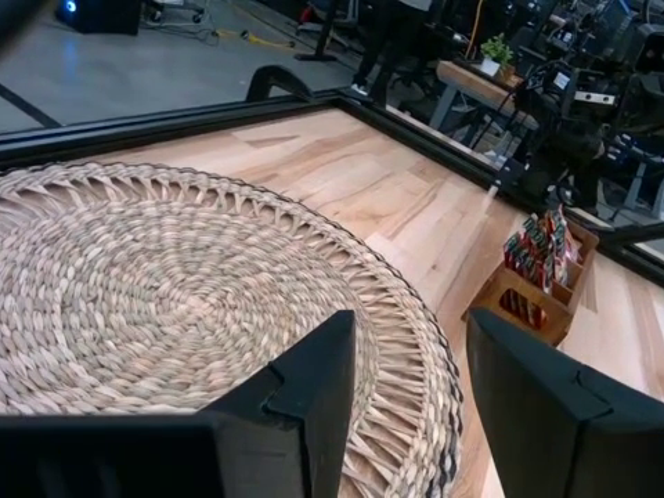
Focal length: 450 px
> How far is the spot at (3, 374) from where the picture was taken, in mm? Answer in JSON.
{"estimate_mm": 212}
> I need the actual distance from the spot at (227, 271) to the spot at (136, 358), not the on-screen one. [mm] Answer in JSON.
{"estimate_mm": 93}
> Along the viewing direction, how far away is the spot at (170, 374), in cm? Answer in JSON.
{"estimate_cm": 23.9}
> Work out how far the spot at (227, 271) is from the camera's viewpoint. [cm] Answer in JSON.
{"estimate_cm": 31.7}
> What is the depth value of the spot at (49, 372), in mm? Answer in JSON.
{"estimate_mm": 218}
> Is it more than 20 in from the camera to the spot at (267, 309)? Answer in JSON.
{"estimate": false}
